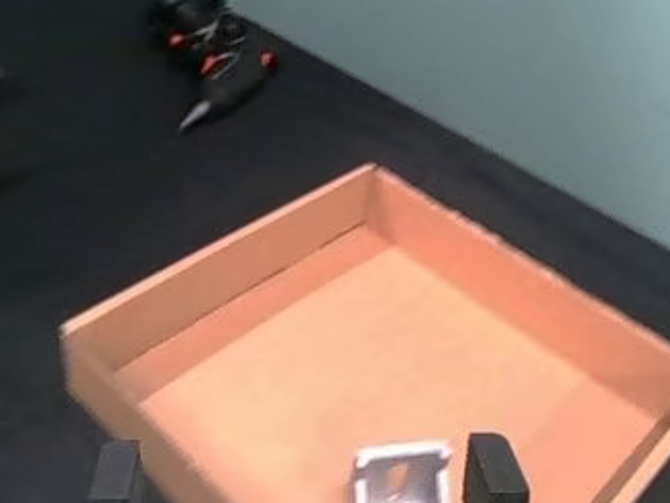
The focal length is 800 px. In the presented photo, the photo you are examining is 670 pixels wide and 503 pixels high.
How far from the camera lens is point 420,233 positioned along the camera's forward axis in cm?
44.4

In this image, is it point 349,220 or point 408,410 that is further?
point 349,220

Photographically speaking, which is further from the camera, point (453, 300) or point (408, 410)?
point (453, 300)

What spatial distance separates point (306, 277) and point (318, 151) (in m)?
0.125

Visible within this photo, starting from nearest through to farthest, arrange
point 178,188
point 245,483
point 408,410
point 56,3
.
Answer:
point 245,483 < point 408,410 < point 178,188 < point 56,3

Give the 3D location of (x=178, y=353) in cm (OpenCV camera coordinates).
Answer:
(-7.4, 4.8, 37.6)

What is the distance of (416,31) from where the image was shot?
2.943 feet

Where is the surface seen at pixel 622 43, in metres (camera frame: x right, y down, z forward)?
(0.258, -0.189, 0.745)

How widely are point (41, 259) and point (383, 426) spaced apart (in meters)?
0.194

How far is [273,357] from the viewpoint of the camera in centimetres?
38.4

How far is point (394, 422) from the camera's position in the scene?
367 millimetres

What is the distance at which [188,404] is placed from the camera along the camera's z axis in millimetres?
355

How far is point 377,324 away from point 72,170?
8.17 inches

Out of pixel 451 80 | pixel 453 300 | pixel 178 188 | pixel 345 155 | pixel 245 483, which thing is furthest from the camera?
pixel 451 80

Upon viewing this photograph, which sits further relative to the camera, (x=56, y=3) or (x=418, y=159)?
(x=56, y=3)

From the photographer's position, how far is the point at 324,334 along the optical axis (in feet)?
1.311

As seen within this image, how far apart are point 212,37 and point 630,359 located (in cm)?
33.8

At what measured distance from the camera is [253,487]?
32.9 centimetres

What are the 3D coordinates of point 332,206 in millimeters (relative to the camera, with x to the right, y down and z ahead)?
(-2, -25, 438)

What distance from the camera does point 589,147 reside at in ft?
2.668

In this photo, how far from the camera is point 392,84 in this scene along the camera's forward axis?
955 millimetres

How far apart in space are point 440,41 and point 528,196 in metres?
0.411
